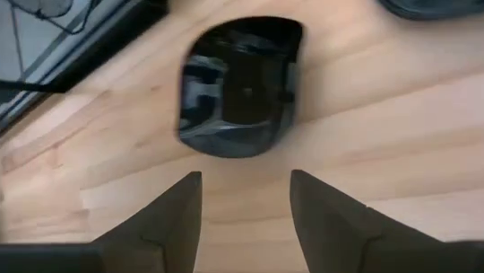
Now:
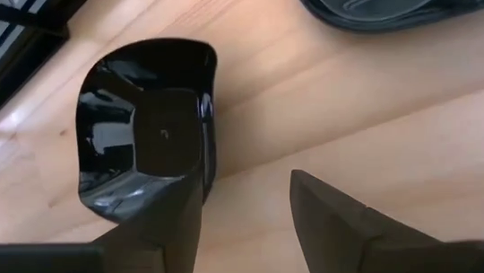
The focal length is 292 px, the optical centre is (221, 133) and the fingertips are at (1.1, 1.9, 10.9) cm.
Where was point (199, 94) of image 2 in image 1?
[284, 61]
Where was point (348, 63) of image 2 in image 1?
[403, 43]
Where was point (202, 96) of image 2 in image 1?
[286, 63]
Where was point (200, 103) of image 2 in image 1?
[283, 68]
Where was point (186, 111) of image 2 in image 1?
[270, 73]
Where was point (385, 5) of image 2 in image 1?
[439, 1]
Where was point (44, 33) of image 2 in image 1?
[152, 6]
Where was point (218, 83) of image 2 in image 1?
[300, 52]
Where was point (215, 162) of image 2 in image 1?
[292, 111]
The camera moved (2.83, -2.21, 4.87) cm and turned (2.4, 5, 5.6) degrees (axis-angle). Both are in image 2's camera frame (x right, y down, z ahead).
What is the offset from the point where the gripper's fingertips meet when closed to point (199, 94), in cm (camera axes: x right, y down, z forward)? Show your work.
In image 1: (284, 61)
Lens distortion: small
With the camera's turn undone = (284, 61) rotated by (-2.4, -5, -5.6) degrees = (251, 70)
Shift in x = 251 - 199 = 52 px
Pixels from centre = 251 - 221 = 30 px
Depth = (focal length * move right - pixels from centre * move ahead) / shift = (292 * 2.83 - 30 * 4.87) / 52 = (826.36 - 146.1) / 52 = 680.26 / 52 = 13.1 cm
Right of the camera = (x - centre x) * depth / focal length = (199 - 221) * 13.1 / 292 = -1.0 cm
Down from the camera = (y - centre y) * depth / focal length = (94 - 133) * 13.1 / 292 = -1.7 cm
From the fingertips = (right, down, depth) - fingertips = (-1.0, -1.7, 13.1) - (1.1, 1.9, 10.9) = (-2.1, -3.6, 2.2) cm
Would closing now pinch that exact spot? no
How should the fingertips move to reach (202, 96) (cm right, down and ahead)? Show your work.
In image 1: (286, 63)
Lens distortion: small
With the camera's turn undone = (286, 63) rotated by (-2.4, -5, -5.6) degrees = (253, 72)
Shift in x = 253 - 202 = 51 px
Pixels from centre = 253 - 221 = 32 px
Depth = (focal length * move right - pixels from centre * move ahead) / shift = (292 * 2.83 - 32 * 4.87) / 51 = (826.36 - 155.84) / 51 = 670.52 / 51 = 13.1 cm
Right of the camera = (x - centre x) * depth / focal length = (202 - 221) * 13.1 / 292 = -0.9 cm
Down from the camera = (y - centre y) * depth / focal length = (96 - 133) * 13.1 / 292 = -1.7 cm
From the fingertips = (right, down, depth) - fingertips = (-0.9, -1.7, 13.1) - (1.1, 1.9, 10.9) = (-2.0, -3.6, 2.2) cm
Would closing now pinch that exact spot? no
